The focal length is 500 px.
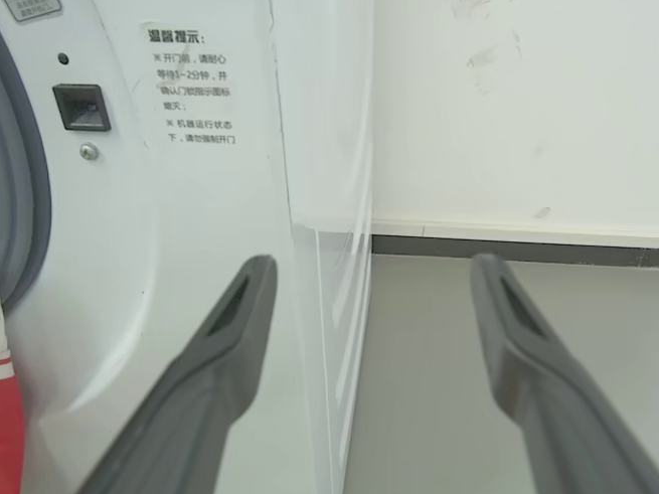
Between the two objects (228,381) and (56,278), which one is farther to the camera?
(56,278)

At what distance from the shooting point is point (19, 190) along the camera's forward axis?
27.3 cm

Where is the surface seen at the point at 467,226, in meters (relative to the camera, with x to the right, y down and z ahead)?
(0.253, -0.038, 0.899)

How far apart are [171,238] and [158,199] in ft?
0.071

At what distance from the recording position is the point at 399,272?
922 mm

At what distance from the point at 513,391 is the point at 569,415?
1.4cm

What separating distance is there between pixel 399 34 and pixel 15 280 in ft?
2.086

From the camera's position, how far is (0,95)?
0.244 metres

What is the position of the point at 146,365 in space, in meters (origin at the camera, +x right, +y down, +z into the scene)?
(-0.111, 0.072, 0.312)

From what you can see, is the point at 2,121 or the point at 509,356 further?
the point at 2,121

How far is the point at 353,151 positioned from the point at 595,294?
58.4cm

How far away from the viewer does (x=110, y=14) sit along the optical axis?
0.194m

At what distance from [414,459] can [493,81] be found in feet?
1.862

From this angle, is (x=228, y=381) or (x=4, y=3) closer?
(x=228, y=381)

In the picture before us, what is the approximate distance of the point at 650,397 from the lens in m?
0.653

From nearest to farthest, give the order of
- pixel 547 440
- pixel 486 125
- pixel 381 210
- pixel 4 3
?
pixel 547 440, pixel 4 3, pixel 486 125, pixel 381 210

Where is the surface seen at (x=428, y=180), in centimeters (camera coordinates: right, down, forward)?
(17.5, -12.0, 87.5)

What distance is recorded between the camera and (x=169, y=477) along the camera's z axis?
66 millimetres

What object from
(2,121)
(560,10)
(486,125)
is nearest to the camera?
(2,121)

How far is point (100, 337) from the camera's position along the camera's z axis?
33.1cm

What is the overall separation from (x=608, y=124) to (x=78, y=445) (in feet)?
2.682

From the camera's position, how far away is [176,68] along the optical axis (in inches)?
8.00

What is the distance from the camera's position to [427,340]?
77.5 centimetres
